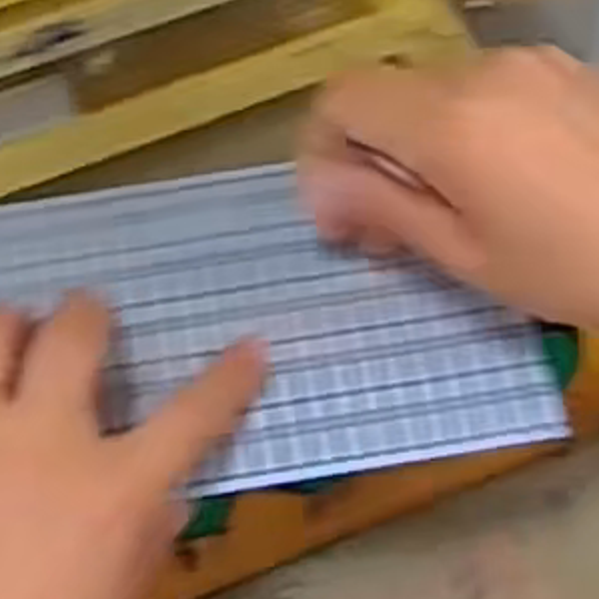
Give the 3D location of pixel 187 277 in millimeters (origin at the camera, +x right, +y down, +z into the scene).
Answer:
(-36, -7, 417)

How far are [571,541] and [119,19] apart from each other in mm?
241

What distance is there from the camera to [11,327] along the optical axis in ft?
1.172

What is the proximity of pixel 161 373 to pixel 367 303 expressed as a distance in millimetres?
70

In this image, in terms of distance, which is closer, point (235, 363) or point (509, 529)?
point (235, 363)

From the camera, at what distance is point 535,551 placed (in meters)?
0.460

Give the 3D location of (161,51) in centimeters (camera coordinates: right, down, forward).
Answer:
(-4.9, -8.7, 45.6)

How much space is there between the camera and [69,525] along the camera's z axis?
1.041ft

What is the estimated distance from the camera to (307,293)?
1.354 feet

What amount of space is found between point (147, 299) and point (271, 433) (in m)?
0.063

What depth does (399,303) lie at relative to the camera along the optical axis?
0.413m

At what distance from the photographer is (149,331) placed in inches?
15.89

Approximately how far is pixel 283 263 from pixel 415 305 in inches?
1.77

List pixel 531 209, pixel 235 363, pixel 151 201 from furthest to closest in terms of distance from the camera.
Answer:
pixel 151 201, pixel 235 363, pixel 531 209

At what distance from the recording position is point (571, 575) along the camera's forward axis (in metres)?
0.454

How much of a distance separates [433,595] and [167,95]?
0.200m

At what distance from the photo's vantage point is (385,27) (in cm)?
47.2

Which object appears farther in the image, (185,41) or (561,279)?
(185,41)

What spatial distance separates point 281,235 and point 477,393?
8.4 cm

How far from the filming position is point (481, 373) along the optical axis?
39.8cm

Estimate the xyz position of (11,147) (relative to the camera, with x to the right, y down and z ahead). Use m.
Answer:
(-0.100, -0.052, 0.447)

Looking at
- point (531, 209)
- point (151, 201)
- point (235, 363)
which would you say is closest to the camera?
point (531, 209)

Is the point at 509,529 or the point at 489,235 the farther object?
the point at 509,529
